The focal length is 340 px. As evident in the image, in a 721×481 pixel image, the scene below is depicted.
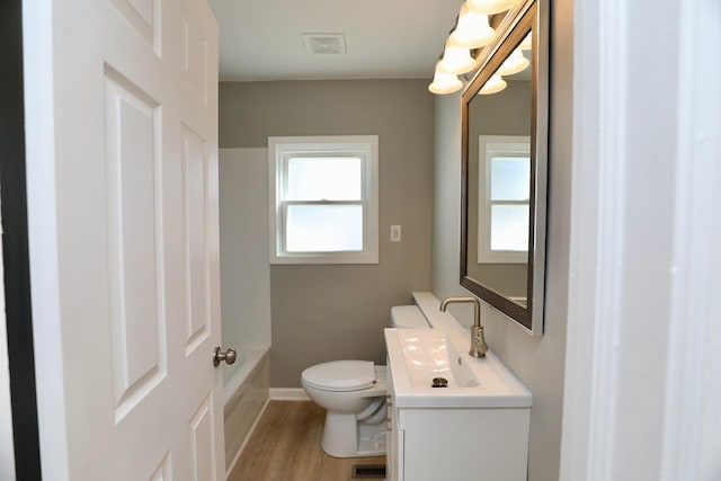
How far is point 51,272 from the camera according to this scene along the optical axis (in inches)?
17.6

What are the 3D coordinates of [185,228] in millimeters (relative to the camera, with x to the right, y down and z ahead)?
(-443, -31, 861)

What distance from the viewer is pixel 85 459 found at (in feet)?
1.63

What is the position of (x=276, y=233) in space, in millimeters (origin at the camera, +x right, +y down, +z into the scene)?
(-642, -52, 2605)

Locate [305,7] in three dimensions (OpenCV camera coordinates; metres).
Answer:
(-0.27, -1.16, 1.70)

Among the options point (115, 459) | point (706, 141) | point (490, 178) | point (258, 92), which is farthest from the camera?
point (258, 92)

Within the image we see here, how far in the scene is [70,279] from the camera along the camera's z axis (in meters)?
0.47

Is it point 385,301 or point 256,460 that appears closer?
point 256,460

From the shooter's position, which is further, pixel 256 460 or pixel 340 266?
pixel 340 266

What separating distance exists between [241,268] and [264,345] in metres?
0.61

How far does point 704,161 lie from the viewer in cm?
29

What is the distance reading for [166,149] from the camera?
754mm

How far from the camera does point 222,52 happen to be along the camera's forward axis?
2.13m

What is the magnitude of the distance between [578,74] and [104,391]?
31.4 inches

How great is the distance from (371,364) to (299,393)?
0.80 m

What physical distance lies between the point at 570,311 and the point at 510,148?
869mm

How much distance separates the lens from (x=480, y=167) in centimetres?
140

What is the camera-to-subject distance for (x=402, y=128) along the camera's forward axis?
254cm

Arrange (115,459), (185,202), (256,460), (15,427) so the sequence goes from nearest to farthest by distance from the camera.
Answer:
(15,427)
(115,459)
(185,202)
(256,460)

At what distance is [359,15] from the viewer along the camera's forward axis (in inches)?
68.9

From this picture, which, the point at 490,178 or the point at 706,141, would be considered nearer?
the point at 706,141

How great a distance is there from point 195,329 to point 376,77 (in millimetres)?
2201

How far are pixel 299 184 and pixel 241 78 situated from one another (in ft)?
2.82
